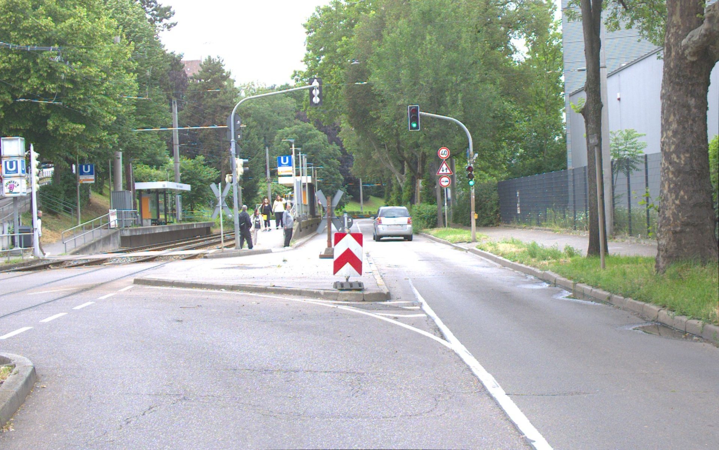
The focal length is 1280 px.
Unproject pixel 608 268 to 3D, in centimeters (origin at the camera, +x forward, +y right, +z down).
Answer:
(2596, 509, 96)

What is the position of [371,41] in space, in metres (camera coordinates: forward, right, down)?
(76.08, 0.87, -10.50)

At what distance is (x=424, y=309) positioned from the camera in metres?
19.8

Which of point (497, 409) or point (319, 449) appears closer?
point (319, 449)

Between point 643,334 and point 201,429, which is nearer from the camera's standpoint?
point 201,429

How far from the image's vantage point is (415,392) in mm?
10792

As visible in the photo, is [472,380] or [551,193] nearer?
[472,380]

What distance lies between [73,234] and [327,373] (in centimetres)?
4970

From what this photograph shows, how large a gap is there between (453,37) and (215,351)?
5522 cm

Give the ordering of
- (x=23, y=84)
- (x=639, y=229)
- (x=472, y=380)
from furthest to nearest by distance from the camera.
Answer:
(x=23, y=84), (x=639, y=229), (x=472, y=380)

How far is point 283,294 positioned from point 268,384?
11341 millimetres

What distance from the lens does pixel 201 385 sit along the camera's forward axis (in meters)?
11.1

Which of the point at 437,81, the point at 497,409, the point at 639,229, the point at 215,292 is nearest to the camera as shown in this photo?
the point at 497,409

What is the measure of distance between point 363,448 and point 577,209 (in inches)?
1792

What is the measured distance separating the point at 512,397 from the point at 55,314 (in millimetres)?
10147

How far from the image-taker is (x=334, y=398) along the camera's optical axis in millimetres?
10330

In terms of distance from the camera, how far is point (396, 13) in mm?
76754

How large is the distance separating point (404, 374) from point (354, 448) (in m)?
3.74

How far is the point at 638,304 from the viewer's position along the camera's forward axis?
19346mm

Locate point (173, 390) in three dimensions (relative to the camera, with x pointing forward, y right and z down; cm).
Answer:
(1069, -153, 141)

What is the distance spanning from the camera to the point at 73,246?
54.0 m

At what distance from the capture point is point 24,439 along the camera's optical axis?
27.5ft

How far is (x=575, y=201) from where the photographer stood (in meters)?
52.9
